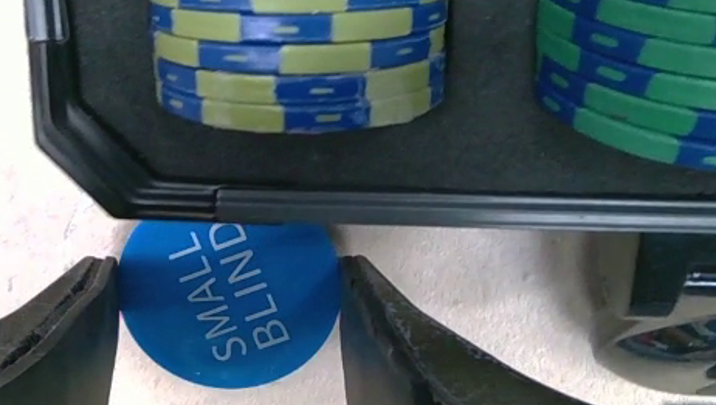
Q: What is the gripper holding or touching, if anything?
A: A blue poker button
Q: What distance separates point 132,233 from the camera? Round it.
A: 0.14 m.
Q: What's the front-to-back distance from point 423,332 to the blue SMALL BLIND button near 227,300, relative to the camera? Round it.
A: 0.04 m.
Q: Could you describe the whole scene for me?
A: A black tray with stacks of blue-and-yellow and blue-and-green poker chips sits over a pale, speckled surface. Below its edge, a round blue button with white lettering lies between two dark gripper fingers. At the lower right, there is a partly visible beige and black object with a shiny metallic part.
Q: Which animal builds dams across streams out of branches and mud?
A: The beaver
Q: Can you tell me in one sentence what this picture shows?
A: A gripper's two dark fingers are on either side of a blue "SMALL BLIND" button, just below a black tray holding stacks of poker chips.
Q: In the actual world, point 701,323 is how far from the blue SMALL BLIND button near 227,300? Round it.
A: 0.09 m.
